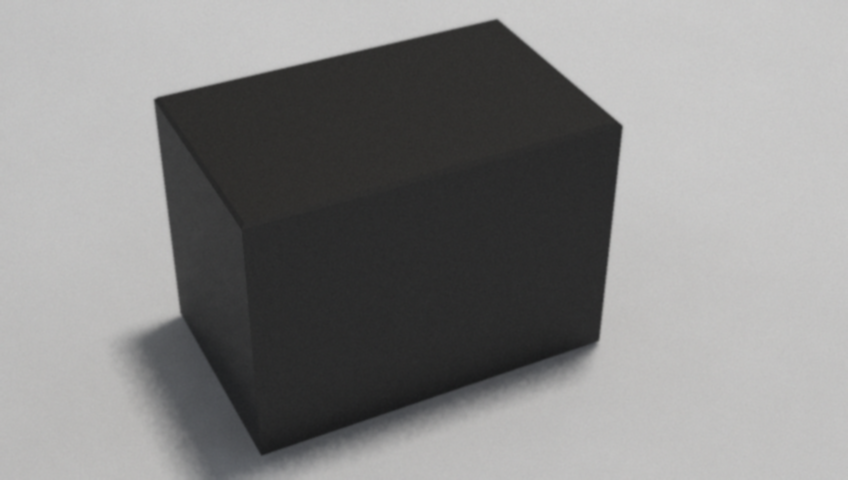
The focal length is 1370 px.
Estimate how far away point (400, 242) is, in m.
0.254
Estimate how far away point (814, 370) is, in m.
0.291
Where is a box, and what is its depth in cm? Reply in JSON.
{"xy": [386, 225], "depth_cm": 25.0}
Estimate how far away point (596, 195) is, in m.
0.272
